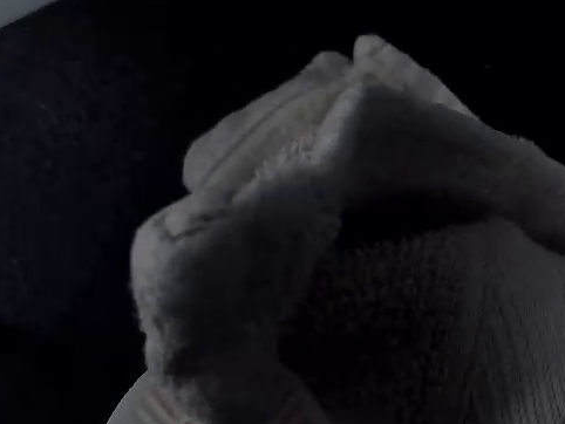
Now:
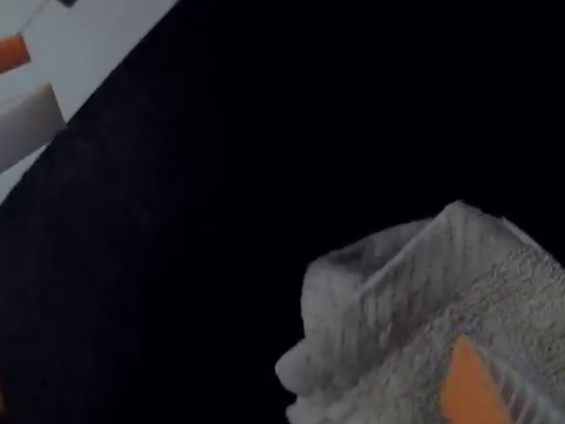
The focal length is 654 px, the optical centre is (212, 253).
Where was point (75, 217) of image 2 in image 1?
[18, 88]
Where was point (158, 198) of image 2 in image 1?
[88, 53]
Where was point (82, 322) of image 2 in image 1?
[25, 173]
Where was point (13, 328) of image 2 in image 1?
out of view
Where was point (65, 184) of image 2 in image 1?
[8, 65]
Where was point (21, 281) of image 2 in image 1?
out of view
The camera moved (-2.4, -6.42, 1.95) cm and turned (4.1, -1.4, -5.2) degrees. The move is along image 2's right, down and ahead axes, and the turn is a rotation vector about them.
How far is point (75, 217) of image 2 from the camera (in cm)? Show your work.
Match in image 1: (18, 88)
Lens distortion: too large to triangulate
Depth ≈ 36.3 cm
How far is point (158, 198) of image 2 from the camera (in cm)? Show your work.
Match in image 1: (88, 53)
Lens distortion: too large to triangulate
Depth ≈ 33.1 cm
